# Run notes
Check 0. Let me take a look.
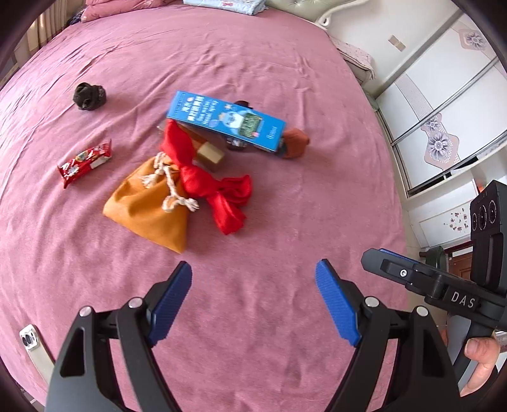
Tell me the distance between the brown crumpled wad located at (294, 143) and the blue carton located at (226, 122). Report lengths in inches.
4.6 inches.
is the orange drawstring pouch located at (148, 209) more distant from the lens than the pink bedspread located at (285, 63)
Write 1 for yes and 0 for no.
0
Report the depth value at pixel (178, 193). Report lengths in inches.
8.8 inches.
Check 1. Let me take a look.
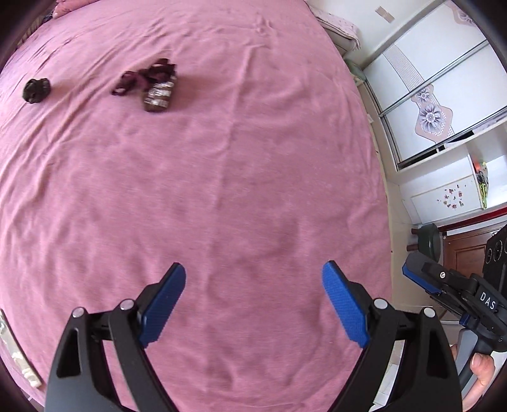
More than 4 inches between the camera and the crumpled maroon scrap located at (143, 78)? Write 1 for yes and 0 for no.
1
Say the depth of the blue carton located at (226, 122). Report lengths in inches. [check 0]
9.8 inches.
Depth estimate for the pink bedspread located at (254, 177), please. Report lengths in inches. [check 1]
10.1 inches.
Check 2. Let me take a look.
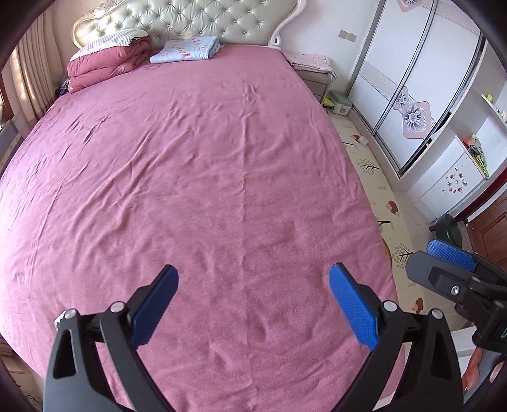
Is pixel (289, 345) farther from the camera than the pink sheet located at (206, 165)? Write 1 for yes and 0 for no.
0
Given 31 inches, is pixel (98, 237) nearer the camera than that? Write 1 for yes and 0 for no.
1
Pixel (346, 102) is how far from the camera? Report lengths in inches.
65.7 inches.
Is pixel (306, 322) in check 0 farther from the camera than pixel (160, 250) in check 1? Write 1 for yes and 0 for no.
1
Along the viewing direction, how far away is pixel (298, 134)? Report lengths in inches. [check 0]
11.8 inches.
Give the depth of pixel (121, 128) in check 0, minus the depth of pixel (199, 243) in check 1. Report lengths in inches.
1.7 inches.
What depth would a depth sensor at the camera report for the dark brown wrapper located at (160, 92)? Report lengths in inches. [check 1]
8.7 inches.
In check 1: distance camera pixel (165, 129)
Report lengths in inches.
9.1 inches.
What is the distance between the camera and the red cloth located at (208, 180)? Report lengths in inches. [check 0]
9.2 inches.
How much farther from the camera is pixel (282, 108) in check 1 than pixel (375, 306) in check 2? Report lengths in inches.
9.4 inches.
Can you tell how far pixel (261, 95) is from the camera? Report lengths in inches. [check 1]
11.7 inches.
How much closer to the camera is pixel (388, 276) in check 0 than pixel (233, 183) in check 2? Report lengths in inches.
13.7 inches.
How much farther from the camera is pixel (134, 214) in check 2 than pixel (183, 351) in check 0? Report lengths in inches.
7.9 inches.
